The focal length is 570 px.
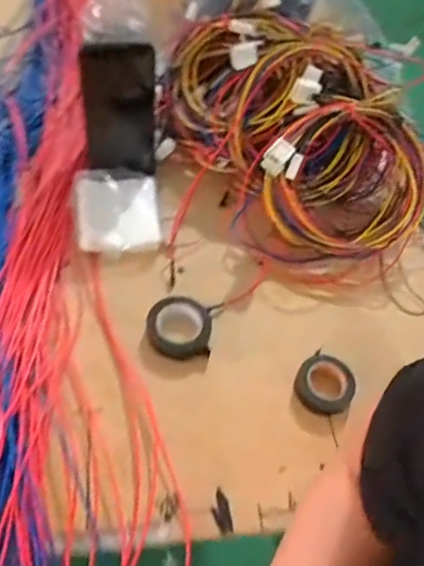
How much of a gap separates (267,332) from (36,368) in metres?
0.22

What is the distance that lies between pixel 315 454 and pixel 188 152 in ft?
1.16

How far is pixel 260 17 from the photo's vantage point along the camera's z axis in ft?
2.13

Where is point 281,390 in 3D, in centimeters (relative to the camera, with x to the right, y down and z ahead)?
(6.3, 9.9, 53.4)

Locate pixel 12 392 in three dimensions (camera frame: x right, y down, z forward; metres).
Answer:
(-0.168, 0.092, 0.478)

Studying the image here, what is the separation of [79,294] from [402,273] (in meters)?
0.34

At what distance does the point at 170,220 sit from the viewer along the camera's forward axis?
635mm

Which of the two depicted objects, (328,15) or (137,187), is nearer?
(137,187)

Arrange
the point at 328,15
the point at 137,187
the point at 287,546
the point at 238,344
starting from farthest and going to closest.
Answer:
the point at 328,15 > the point at 137,187 > the point at 238,344 > the point at 287,546

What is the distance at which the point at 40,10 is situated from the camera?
2.495 feet

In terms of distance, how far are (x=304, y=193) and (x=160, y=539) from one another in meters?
0.37

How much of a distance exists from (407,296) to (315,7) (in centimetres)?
38.0

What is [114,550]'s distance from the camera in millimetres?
453

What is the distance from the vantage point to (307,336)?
565mm

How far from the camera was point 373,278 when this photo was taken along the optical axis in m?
0.61

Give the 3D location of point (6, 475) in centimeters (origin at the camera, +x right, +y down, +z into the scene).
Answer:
(-16.5, 15.4, 45.6)

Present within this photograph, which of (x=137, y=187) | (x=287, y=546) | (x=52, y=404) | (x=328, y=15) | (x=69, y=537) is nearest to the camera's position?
(x=287, y=546)

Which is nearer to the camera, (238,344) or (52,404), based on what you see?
(52,404)

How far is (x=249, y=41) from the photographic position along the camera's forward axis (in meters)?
0.61

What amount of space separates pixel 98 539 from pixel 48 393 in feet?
0.42

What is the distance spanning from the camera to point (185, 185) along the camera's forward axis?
0.69 meters

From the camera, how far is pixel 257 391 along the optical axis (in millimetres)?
532

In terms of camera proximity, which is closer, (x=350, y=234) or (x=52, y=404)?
(x=52, y=404)
